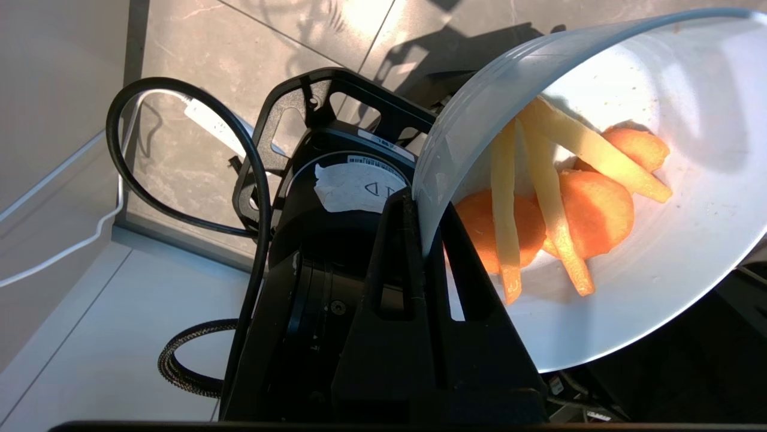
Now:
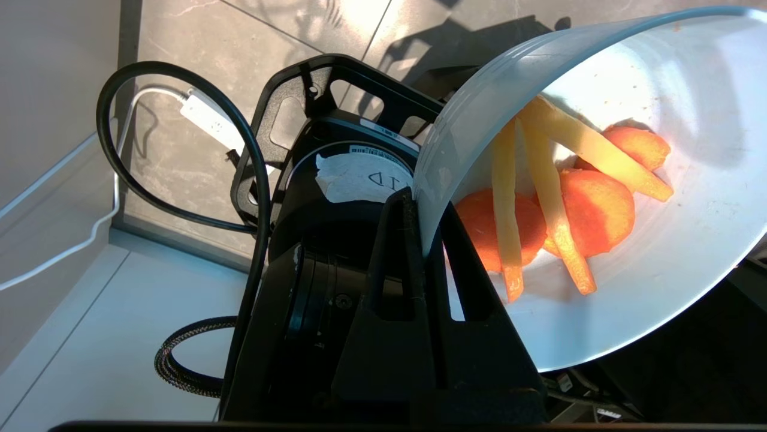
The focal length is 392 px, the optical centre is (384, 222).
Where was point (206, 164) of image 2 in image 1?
[208, 163]
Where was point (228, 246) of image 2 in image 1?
[229, 246]
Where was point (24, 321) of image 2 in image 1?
[29, 315]
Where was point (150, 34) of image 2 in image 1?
[156, 36]
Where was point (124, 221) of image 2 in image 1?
[126, 219]
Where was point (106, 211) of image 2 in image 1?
[110, 208]
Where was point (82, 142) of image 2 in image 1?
[89, 140]
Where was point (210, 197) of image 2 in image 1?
[211, 196]
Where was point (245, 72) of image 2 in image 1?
[249, 75]
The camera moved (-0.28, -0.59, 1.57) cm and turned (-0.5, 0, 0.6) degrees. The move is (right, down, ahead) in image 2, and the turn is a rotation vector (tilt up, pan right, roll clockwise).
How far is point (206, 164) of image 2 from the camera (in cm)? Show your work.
In image 1: (208, 163)
Lens distortion: small
Without the rotation = (208, 163) rotated by (0.5, 0, -0.6) degrees = (207, 161)
Disparity in y = 161 - 164 = -3 px, too small to triangulate
Estimated depth ≈ 89.0 cm
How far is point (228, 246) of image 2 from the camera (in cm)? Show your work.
In image 1: (229, 246)
Lens distortion: small
Without the rotation = (229, 246) rotated by (0.5, 0, -0.6) degrees = (229, 244)
Disparity in y = 244 - 246 = -2 px, too small to triangulate
Estimated depth ≈ 108.0 cm
